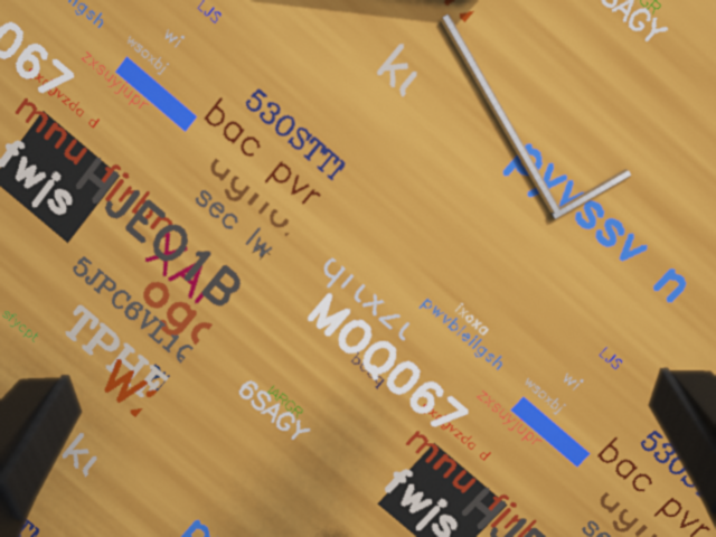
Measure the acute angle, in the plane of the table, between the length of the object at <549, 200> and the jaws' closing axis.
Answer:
60°.
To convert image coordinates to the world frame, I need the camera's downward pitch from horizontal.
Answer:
82°.
